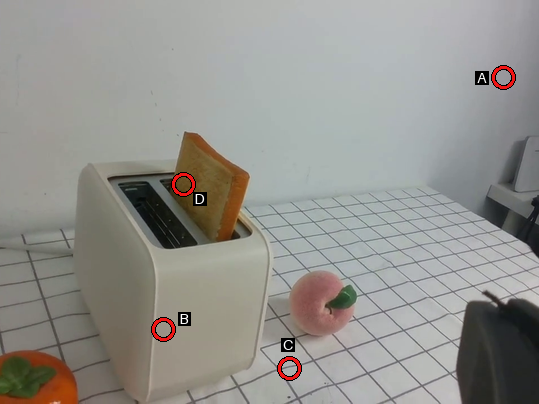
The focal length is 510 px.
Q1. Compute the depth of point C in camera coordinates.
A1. 55.0 centimetres

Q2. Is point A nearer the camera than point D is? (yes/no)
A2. no

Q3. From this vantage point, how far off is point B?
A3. 42.6 centimetres

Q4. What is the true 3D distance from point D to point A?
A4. 85.0 centimetres

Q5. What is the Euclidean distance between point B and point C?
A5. 18.2 centimetres

